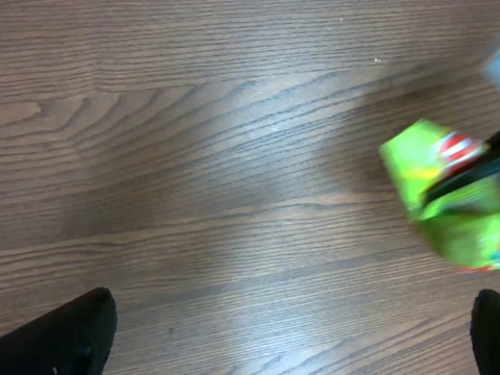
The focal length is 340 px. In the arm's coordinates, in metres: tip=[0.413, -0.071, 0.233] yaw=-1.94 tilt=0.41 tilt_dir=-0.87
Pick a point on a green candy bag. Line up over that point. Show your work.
Green candy bag: pixel (465, 223)
Spot straight below the gripper: (238, 198)
Offset right in the image ≈ 0.156 m
Offset up in the image ≈ -0.006 m
Image right, in the arm's axes = (cos(yaw), sin(yaw)) = (cos(-1.94), sin(-1.94)) = (-0.361, -0.933)
Image up, in the arm's axes = (-sin(yaw), cos(yaw)) = (0.933, -0.361)
Move = offset right * image right + offset up * image up = 0.156 * (-0.361, -0.933) + (-0.006) * (0.933, -0.361) = (-0.062, -0.143) m
Target = tip + move = (0.413, -0.071) + (-0.062, -0.143) = (0.351, -0.214) m
Length of the move = sqrt((-0.062)^2 + (-0.143)^2) = 0.156 m
Lined up before moving (within 0.02 m)? 0.156 >= 0.02, so no
